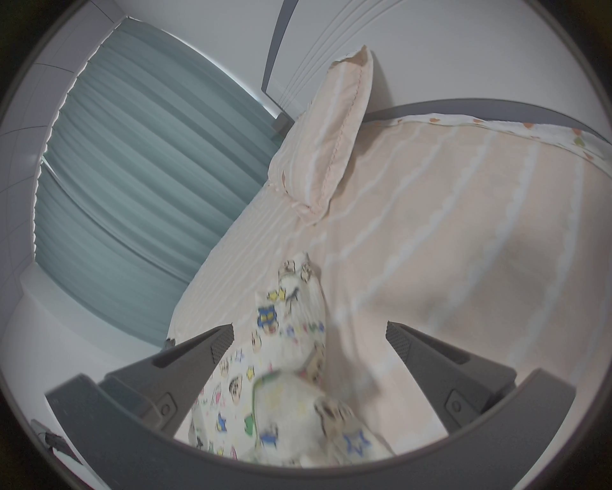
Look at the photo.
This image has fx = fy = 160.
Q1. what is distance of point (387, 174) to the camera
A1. 0.262 m

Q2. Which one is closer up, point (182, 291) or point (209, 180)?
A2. Point (209, 180)

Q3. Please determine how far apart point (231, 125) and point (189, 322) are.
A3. 1.412 m

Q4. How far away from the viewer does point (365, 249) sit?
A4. 0.221 m

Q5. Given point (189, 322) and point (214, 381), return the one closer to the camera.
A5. Point (214, 381)

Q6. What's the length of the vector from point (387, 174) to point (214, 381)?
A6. 0.557 m

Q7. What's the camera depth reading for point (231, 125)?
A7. 1.085 m

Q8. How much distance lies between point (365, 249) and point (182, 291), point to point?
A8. 2.028 m

